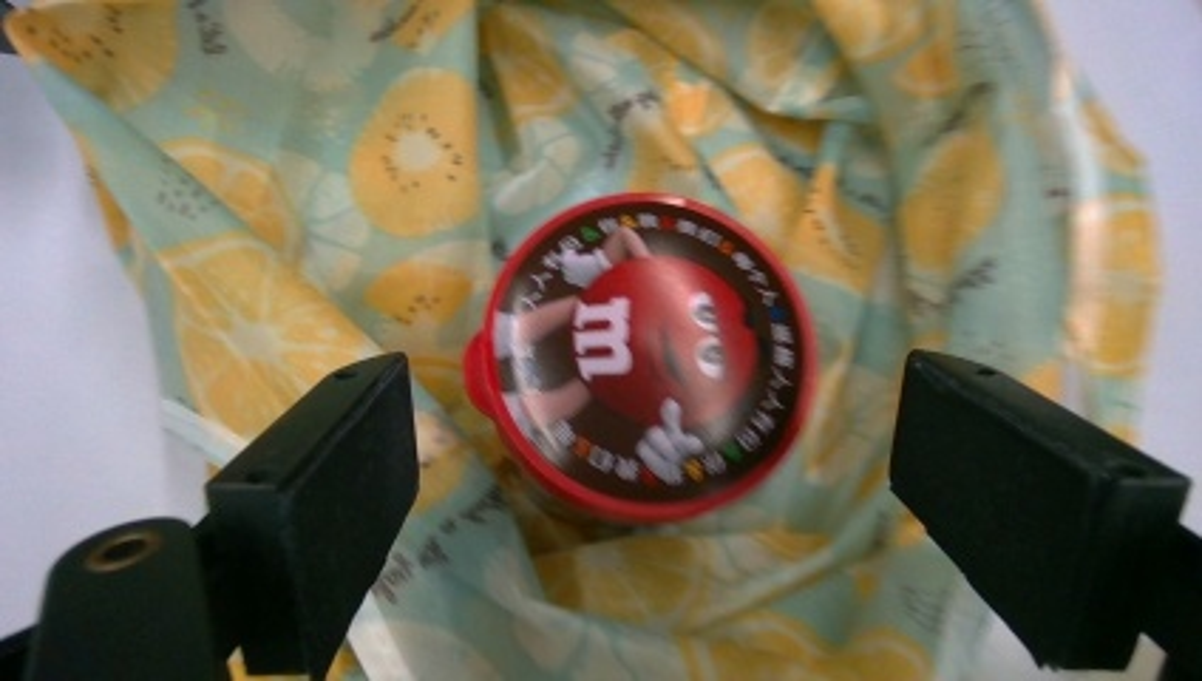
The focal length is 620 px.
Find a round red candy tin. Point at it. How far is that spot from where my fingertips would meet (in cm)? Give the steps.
Where the fingertips would meet: pixel (648, 376), depth ≈ 11.2 cm
Round red candy tin: pixel (639, 361), depth ≈ 11.8 cm
Ahead = object depth - fingertip depth = 11.8 - 11.2 = 0.6 cm
Right of the fingertips ≈ -0.1 cm
Down from the fingertips ≈ -0.2 cm
Distance = √(ahead² + right² + down²) = √(0.6² + (-0.1)² + (-0.2)²) = 0.6 cm
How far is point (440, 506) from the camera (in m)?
0.117
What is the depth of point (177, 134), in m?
0.156
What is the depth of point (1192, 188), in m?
0.247
